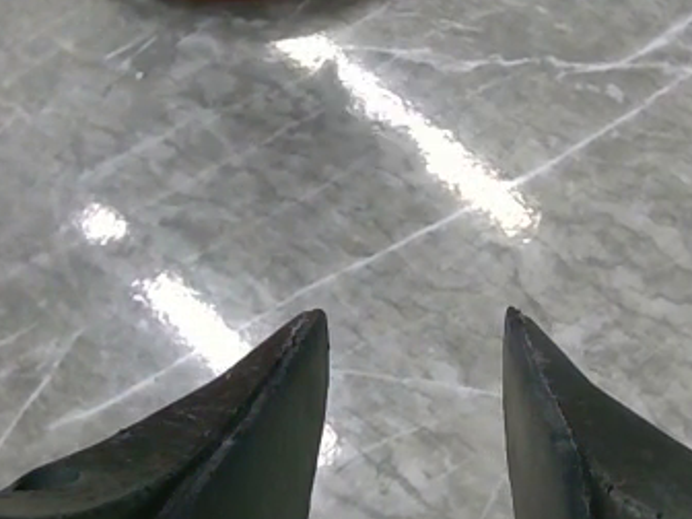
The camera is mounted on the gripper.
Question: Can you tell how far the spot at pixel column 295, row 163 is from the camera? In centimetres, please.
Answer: 37.9 centimetres

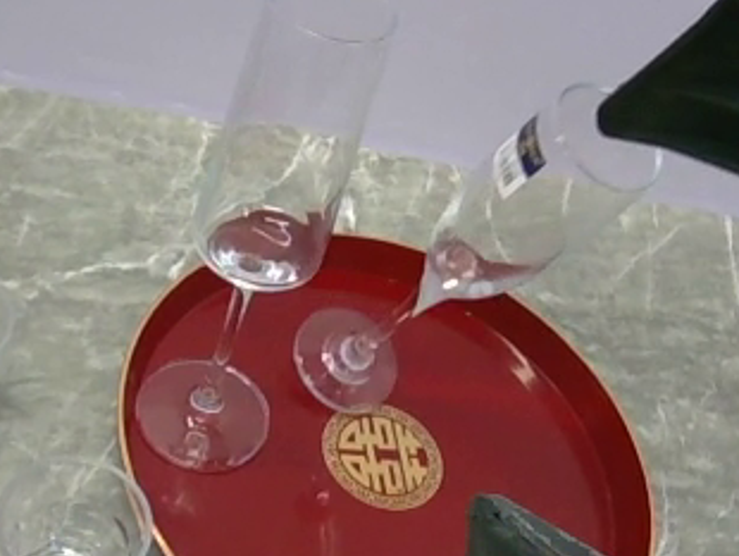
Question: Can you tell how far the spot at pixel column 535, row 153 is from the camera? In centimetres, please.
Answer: 39.5 centimetres

